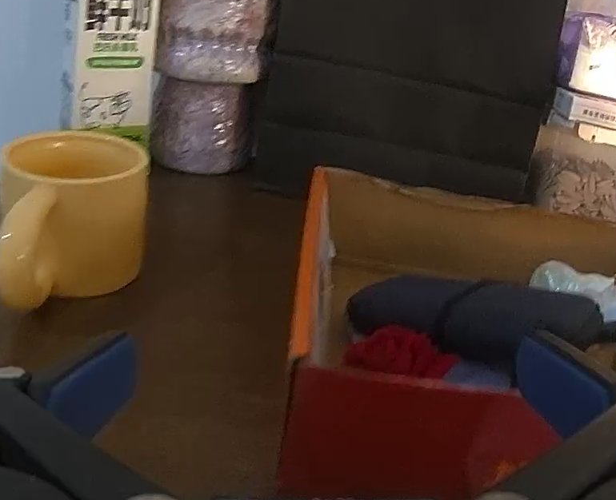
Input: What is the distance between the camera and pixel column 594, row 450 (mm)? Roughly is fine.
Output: About 73 millimeters.
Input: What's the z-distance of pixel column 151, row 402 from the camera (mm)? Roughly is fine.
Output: About 282 millimeters.
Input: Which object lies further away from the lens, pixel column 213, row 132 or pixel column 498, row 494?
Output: Pixel column 213, row 132.
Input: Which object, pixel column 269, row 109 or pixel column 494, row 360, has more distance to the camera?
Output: Pixel column 269, row 109.
